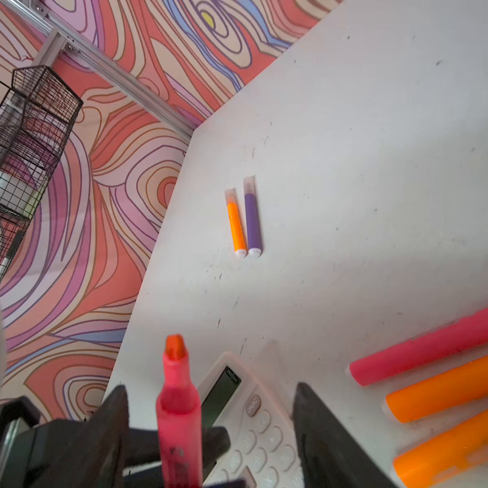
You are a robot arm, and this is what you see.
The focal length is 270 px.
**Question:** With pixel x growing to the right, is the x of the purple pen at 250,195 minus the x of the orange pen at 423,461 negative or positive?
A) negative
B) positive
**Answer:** A) negative

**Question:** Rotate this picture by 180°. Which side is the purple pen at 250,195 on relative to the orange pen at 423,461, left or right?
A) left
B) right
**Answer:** B) right

